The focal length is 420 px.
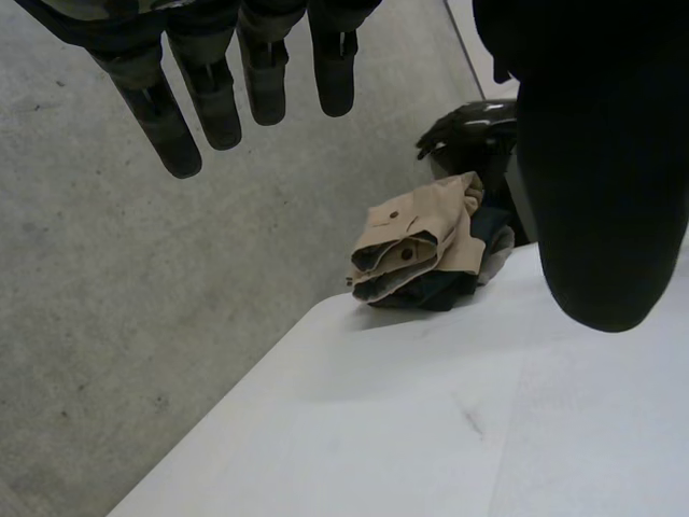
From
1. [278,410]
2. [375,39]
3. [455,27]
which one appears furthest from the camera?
[455,27]

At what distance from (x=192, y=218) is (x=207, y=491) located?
1.605 ft

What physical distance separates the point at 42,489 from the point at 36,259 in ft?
1.015

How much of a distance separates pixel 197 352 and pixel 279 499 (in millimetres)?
384

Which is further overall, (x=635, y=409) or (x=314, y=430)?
(x=314, y=430)

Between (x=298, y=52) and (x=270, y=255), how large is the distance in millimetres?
639

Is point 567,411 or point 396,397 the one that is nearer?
point 567,411

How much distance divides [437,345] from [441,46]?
205.2cm

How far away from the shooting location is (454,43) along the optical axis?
236.5 centimetres

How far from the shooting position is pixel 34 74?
656 mm

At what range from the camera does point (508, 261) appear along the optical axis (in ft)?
2.280

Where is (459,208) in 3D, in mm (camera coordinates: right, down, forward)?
(170, -80, 631)

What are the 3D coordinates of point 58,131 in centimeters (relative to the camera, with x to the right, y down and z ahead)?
(-45.4, -20.6, 66.3)

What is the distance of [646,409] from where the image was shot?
0.332 m

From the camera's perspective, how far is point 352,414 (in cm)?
51.7

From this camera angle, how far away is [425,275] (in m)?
0.627

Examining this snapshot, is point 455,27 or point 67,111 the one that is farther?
point 455,27

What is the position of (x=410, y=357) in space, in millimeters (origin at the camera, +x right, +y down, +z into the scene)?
(88, 129, 573)

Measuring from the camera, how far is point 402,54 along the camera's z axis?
69.21 inches

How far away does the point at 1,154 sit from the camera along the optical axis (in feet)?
1.958

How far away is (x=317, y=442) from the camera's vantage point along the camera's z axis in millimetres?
499

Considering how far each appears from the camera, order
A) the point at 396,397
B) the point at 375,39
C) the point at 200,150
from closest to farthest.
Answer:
the point at 396,397 < the point at 200,150 < the point at 375,39

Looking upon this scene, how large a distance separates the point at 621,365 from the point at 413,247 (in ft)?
0.983
